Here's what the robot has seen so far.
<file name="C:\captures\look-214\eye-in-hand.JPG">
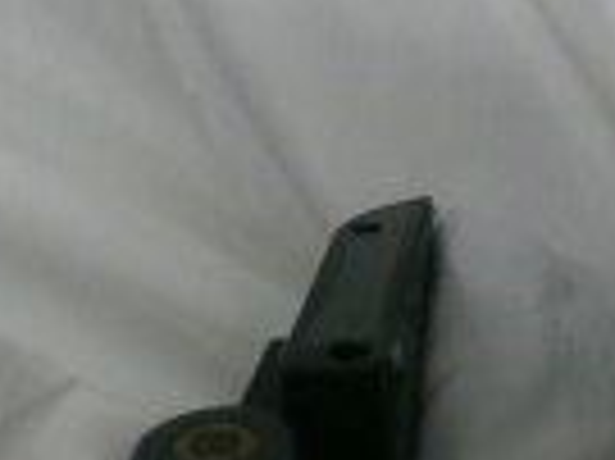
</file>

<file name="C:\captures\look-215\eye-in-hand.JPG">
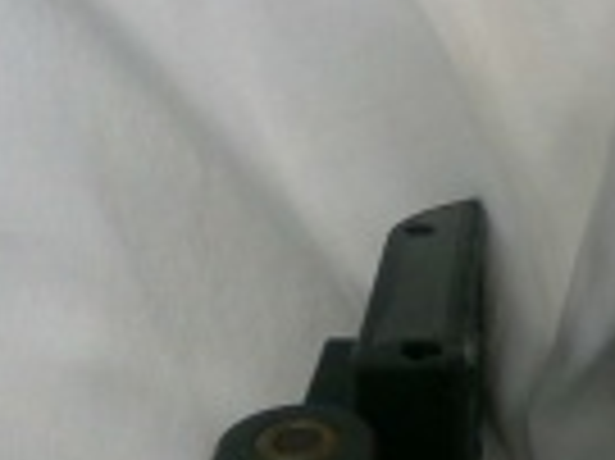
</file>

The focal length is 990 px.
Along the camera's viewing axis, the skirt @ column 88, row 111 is 13 centimetres out.
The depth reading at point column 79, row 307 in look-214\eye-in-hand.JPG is 13 centimetres.
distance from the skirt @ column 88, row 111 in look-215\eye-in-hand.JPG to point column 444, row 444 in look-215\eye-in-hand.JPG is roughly 7 centimetres
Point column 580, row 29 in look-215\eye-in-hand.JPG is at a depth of 12 centimetres.
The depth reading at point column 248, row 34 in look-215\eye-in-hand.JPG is 13 centimetres.
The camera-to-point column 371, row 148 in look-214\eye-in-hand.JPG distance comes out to 13 centimetres.
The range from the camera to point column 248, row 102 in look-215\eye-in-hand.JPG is 13 centimetres.
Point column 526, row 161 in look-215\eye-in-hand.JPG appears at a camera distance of 11 centimetres.
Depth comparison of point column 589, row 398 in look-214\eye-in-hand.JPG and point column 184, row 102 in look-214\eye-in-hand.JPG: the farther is point column 184, row 102 in look-214\eye-in-hand.JPG.
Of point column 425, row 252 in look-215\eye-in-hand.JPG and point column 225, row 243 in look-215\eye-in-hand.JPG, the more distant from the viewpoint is point column 225, row 243 in look-215\eye-in-hand.JPG.
